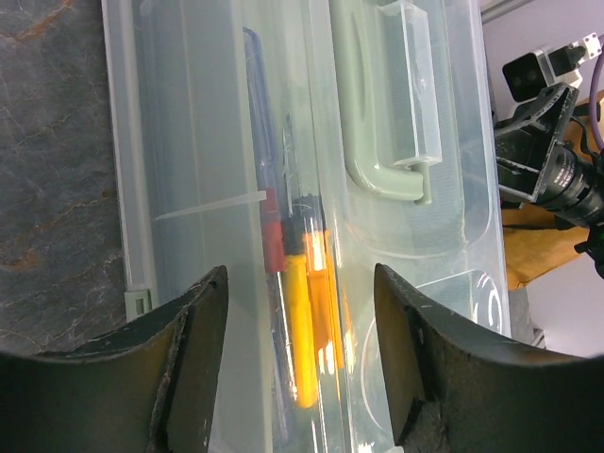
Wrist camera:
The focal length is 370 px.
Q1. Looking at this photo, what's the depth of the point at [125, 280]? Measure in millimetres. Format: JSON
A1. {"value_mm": 286}

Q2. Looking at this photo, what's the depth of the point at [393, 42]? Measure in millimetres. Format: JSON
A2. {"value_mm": 221}

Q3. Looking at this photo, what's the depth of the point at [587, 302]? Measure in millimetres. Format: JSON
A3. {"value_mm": 780}

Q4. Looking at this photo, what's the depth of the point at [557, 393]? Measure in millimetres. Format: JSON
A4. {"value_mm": 46}

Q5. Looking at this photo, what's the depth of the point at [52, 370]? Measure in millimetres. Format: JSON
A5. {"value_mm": 44}

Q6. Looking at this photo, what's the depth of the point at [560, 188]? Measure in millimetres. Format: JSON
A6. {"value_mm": 327}

